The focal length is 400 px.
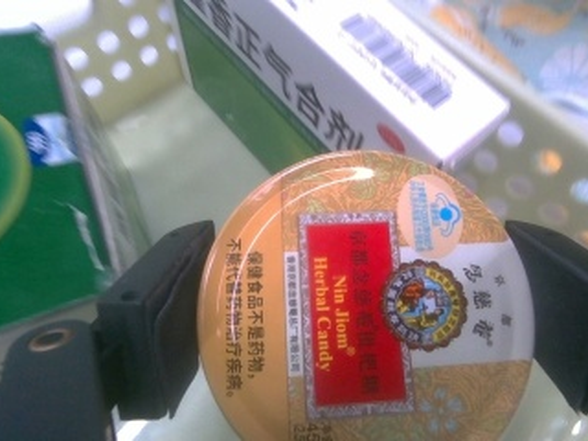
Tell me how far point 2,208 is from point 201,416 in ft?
0.322

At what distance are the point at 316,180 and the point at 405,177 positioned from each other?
1.7cm

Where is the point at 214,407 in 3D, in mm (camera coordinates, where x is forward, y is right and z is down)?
(151, -30, 70)

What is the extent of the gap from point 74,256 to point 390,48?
9.5 centimetres

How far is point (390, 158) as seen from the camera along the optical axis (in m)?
0.076

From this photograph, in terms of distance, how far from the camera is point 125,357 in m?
0.066

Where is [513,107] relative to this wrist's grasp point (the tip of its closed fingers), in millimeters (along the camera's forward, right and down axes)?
(10, 53, -44)

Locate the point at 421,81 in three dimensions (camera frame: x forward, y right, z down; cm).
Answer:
(10.2, 3.3, -3.6)

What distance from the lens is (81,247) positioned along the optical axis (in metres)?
0.095

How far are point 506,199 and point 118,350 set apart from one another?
0.140 metres

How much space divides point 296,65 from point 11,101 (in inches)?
3.04

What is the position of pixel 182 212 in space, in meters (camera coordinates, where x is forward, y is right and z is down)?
(0.187, -0.051, -0.004)

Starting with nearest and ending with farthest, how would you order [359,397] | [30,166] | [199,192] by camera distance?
1. [359,397]
2. [30,166]
3. [199,192]

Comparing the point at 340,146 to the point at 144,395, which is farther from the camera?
the point at 340,146

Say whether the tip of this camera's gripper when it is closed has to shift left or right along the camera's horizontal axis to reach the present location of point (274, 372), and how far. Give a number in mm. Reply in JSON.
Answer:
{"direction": "left", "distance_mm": 20}

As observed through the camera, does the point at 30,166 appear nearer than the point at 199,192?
Yes

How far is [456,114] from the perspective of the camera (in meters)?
0.098

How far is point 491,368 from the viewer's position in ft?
0.221

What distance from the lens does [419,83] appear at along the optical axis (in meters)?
0.102

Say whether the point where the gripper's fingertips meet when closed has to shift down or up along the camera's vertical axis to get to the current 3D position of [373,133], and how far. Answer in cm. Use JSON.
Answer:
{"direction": "up", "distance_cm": 3.1}

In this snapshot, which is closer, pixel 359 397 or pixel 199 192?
pixel 359 397

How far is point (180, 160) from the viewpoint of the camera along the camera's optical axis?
19.8 centimetres

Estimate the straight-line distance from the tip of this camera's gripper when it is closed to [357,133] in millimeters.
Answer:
33

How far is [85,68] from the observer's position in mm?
176

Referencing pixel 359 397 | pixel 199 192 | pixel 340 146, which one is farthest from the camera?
pixel 199 192

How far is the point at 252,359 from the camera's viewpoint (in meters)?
0.067

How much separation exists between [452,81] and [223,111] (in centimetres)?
12.1
